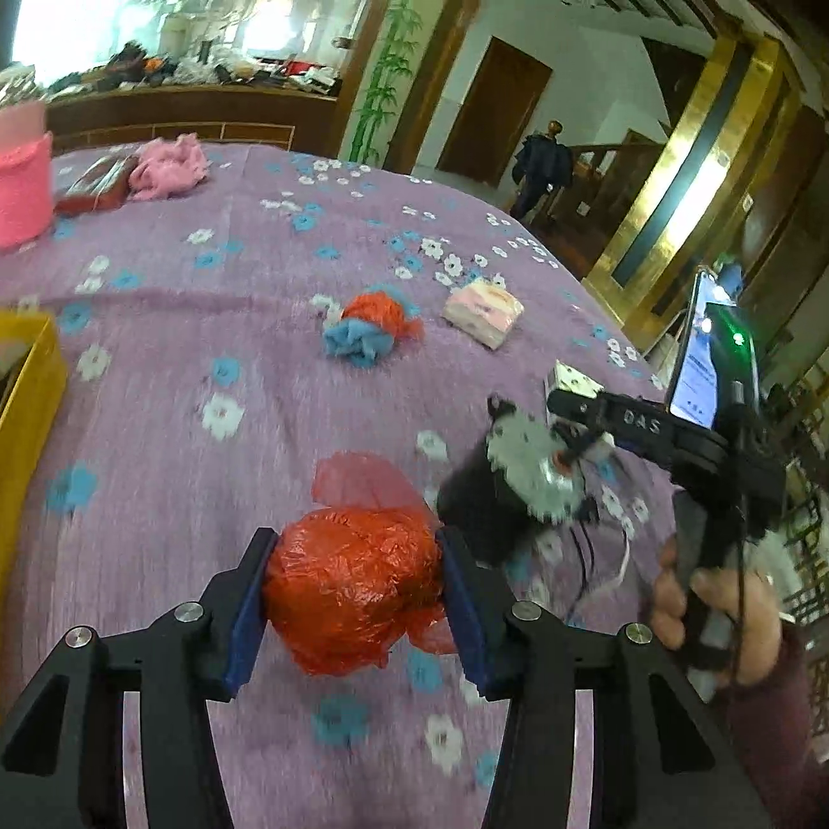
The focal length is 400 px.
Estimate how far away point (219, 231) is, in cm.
30.2
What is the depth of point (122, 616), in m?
0.123
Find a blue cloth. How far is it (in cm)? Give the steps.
Position in the image: (356, 340)
Edges: (325, 329), (387, 354)
Apparent size = sqrt((387 - 325)^2 + (354 - 329)^2) = 67 px
Physical size ≈ 4.1 cm
Distance from the camera = focal length * physical size / apparent size = 400 * 4.1 / 67 = 24.5 cm
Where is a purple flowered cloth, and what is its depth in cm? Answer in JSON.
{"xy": [204, 404], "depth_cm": 19.3}
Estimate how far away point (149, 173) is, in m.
0.313
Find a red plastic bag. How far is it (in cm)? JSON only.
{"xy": [352, 574], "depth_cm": 9.4}
